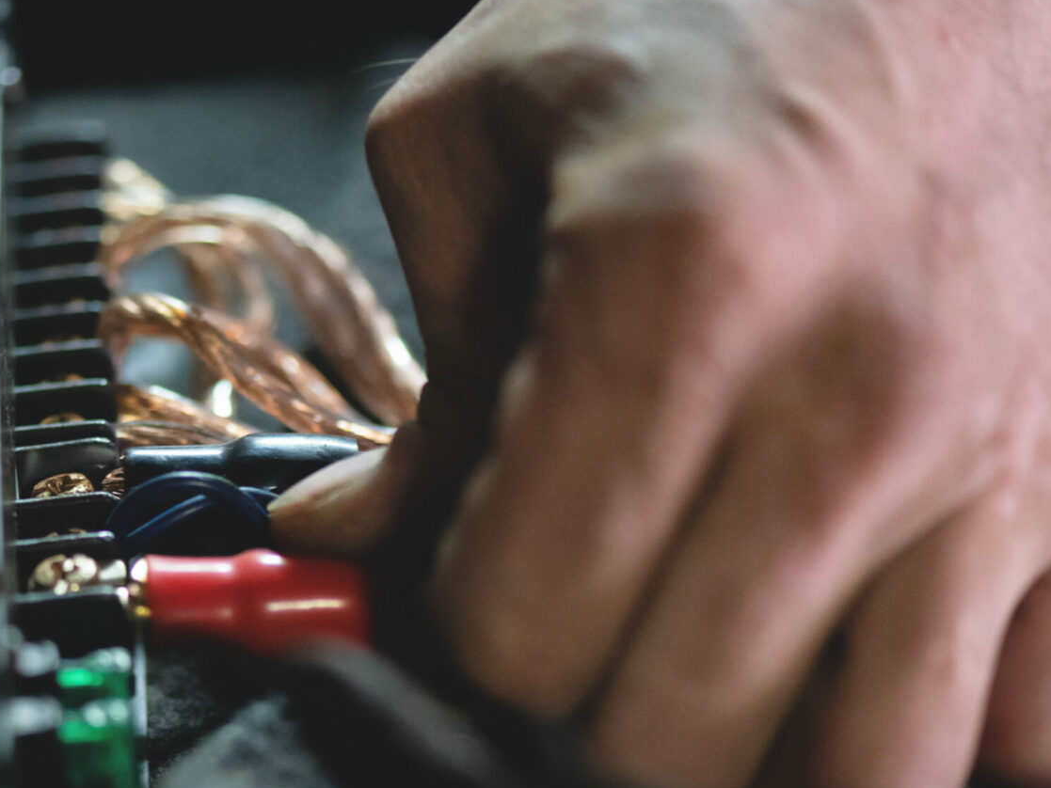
the red wire connector at (249, 600) - width = 0.01 meters.
distance camera to the red wire connector at (249, 600) = 0.19 meters.
